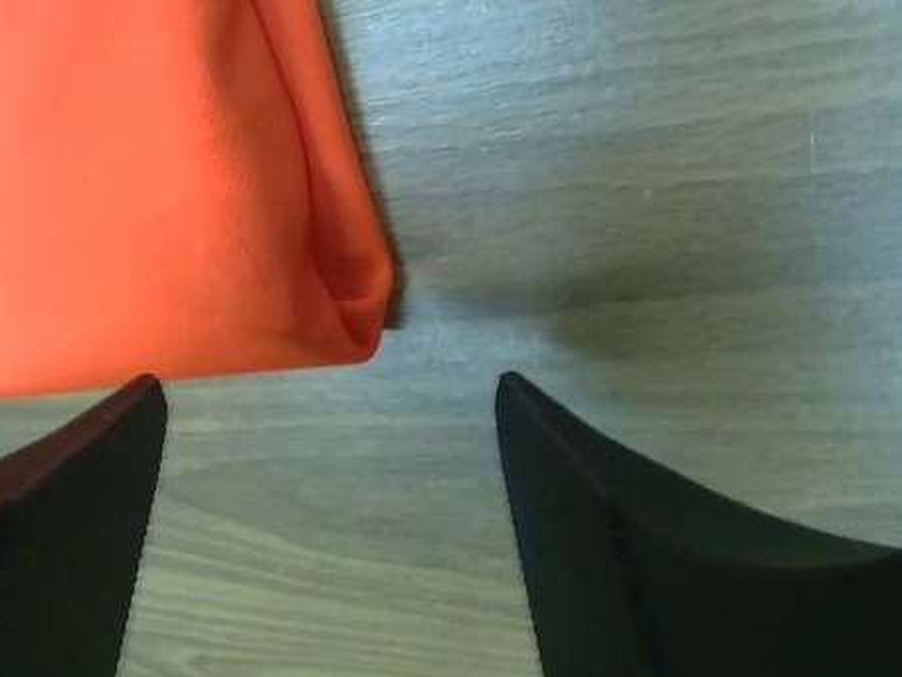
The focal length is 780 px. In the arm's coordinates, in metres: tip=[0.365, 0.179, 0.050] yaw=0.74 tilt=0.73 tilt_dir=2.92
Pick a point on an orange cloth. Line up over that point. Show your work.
Orange cloth: at (38, 151)
Going straight down, the gripper lands at: (400, 334)
Gap right in the image ≈ -0.082 m
Gap up in the image ≈ 0.041 m
Image right, in the arm's axes = (cos(yaw), sin(yaw)) = (cos(0.74), sin(0.74)) = (0.738, 0.674)
Image up, in the arm's axes = (-sin(yaw), cos(yaw)) = (-0.674, 0.738)
Move = gap right × image right + gap up × image up = -0.082 × (0.738, 0.674) + 0.041 × (-0.674, 0.738) = (-0.088, -0.025) m
Target = tip + move = (0.365, 0.179) + (-0.088, -0.025) = (0.277, 0.154) m
Length of the move = √((-0.088)² + (-0.025)²) = 0.091 m
Lined up before the move (within 0.02 m)? 0.091 ≥ 0.02, so no
